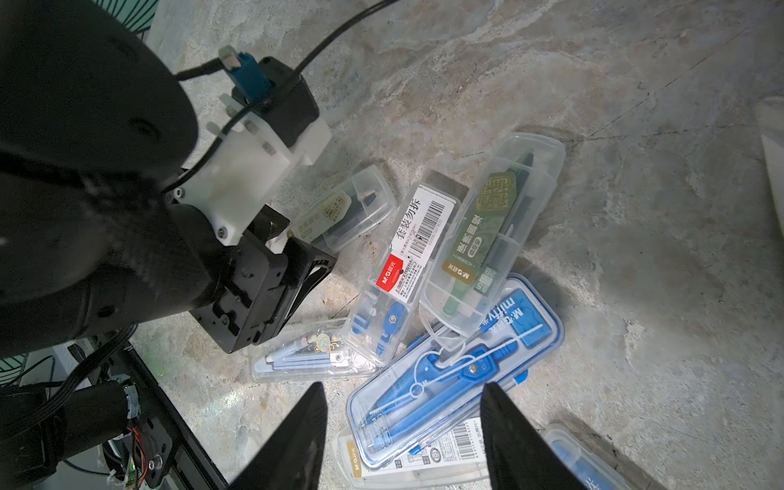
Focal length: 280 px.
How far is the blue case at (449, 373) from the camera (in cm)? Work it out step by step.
Physical span ~ 16.0 cm
Endpoints: (355, 440), (548, 305)
Apparent span = sqrt((548 - 355)**2 + (440 - 305)**2) = 236 px
Distance from the camera = focal length * physical span / apparent span = 280 * 16.0 / 236 = 19.0 cm
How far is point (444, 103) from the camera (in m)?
0.220
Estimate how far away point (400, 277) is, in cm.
20.2
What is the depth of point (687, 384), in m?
0.156
